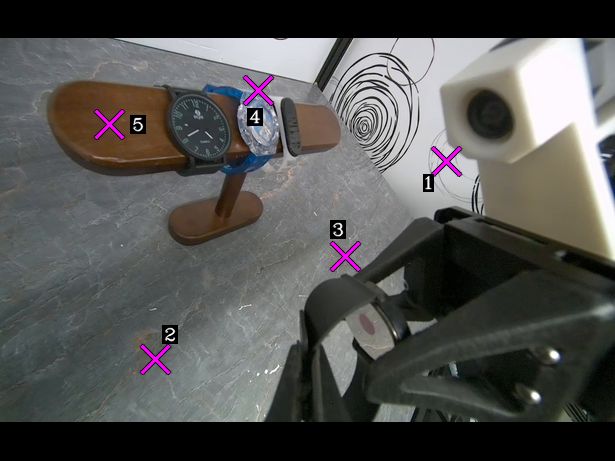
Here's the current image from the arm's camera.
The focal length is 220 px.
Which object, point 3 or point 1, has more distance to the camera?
As for point 3 and point 1, the farther away is point 1.

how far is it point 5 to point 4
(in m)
The actual distance between point 5 and point 4 is close to 0.459 m.

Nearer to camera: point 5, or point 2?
From the camera's viewpoint, the closer of point 5 and point 2 is point 5.

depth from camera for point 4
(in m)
Point 4 appears at a camera distance of 0.499 m.

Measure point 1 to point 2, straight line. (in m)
The direct distance between point 1 and point 2 works out to 0.696 m.

